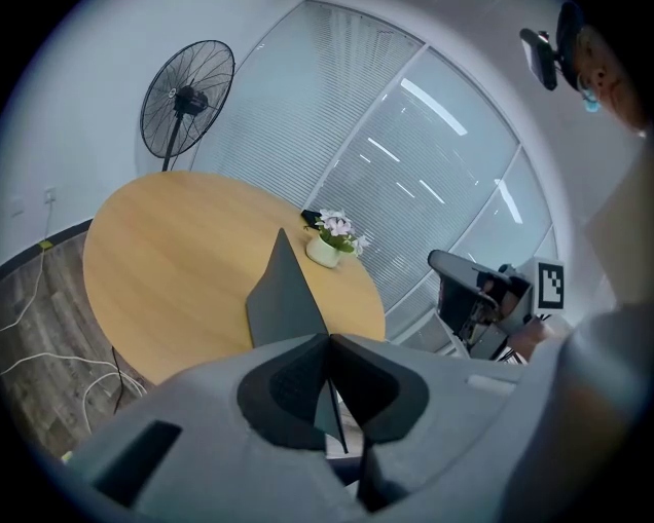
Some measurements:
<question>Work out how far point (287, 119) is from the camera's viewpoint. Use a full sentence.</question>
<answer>Along the camera's viewing axis, point (287, 119) is 0.79 metres out.</answer>
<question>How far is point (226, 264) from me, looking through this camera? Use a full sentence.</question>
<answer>The depth of point (226, 264) is 0.29 metres.</answer>
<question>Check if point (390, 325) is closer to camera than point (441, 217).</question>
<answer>No</answer>
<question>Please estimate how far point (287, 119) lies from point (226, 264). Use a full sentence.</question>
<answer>From point (287, 119) to point (226, 264) it is 1.08 metres.</answer>
